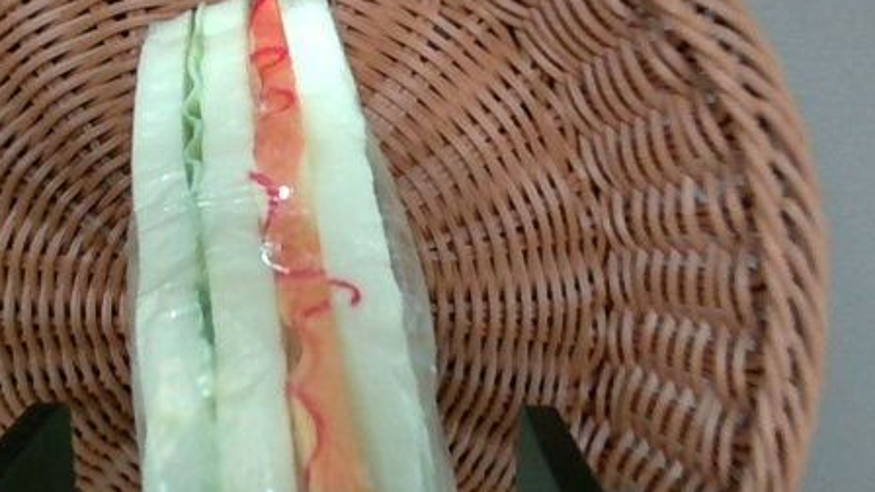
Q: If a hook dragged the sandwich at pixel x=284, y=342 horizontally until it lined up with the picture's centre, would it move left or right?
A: right
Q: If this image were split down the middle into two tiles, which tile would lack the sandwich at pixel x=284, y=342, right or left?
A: right
